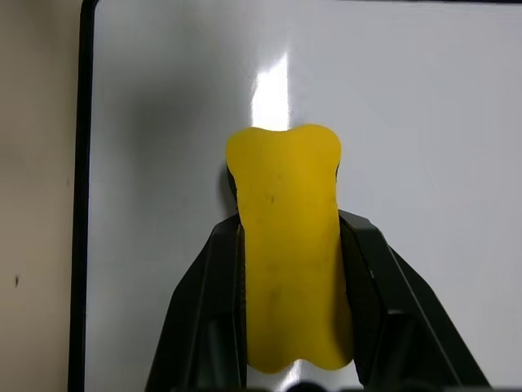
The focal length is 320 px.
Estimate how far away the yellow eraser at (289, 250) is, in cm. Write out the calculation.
Physical size ≈ 6.1 cm
Edge pixels: (281, 131), (297, 359)
Size in pixels = √((297 − 281)² + (359 − 131)²) = 229 px
Depth = focal length × physical size / size in pixels = 320 × 6.1 / 229 = 8.5 cm
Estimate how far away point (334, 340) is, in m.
0.078
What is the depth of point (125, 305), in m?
0.108
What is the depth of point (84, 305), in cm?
10.7
